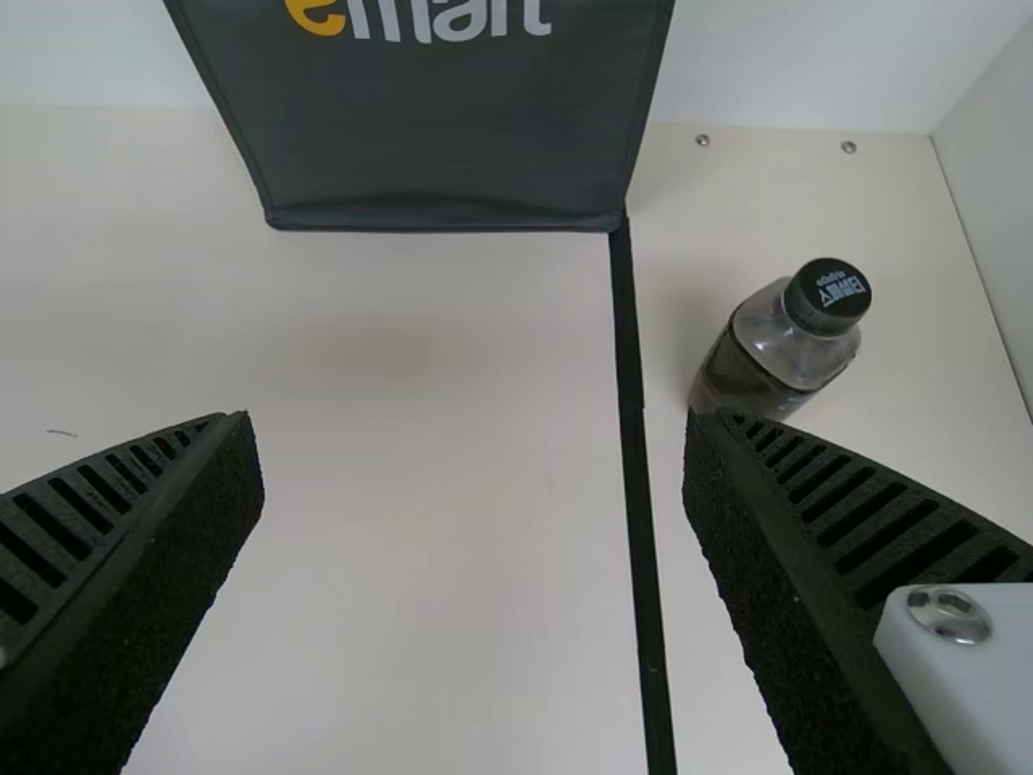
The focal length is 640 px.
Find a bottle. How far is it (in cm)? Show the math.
Location: (791, 338)
Edge pixels: (746, 302), (818, 391)
Span in the image = √((818 - 746)² + (391 - 302)²) = 114 px
True span ≈ 6.5 cm
Distance = focal length · true span / span in the image = 640 · 6.5 / 114 = 36.5 cm
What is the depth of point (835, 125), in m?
0.599
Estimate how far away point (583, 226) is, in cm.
53.3
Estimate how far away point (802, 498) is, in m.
0.091
